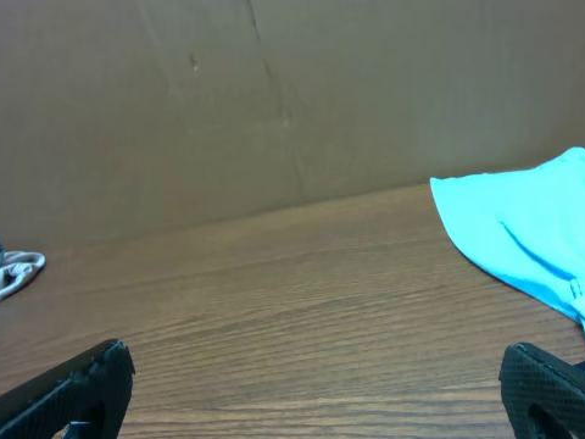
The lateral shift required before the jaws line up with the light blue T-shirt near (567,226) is 26 cm to the right.
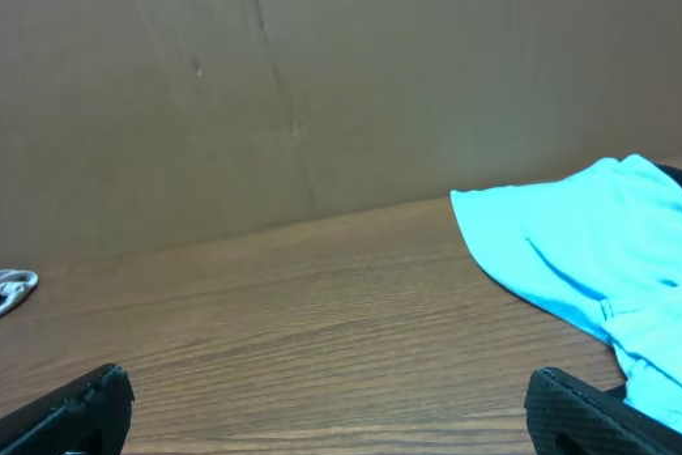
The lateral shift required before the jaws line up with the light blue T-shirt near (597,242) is 26 cm to the right.
